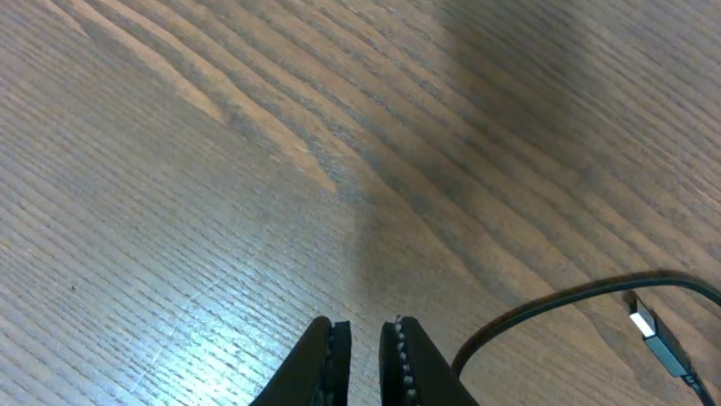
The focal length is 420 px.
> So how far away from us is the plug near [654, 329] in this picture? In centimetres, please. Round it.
19
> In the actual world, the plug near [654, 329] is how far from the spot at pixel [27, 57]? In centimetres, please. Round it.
31
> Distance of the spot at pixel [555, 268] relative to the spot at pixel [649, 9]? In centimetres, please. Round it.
14
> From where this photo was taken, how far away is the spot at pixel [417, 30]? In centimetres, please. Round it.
20
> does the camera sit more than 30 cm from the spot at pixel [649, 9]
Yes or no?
No.
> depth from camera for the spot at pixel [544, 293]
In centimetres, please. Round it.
19
